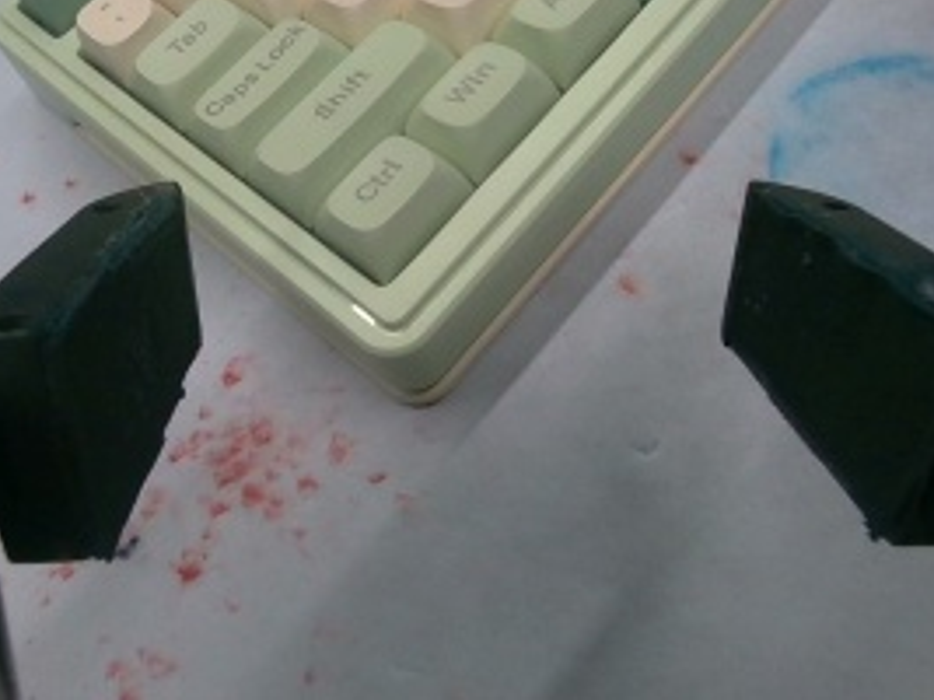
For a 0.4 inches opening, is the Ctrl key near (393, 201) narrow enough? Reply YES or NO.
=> NO
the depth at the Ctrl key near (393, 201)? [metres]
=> 0.121 metres
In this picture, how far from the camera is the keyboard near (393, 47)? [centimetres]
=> 13.5 centimetres
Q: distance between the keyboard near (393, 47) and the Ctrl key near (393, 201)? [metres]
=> 0.032 metres
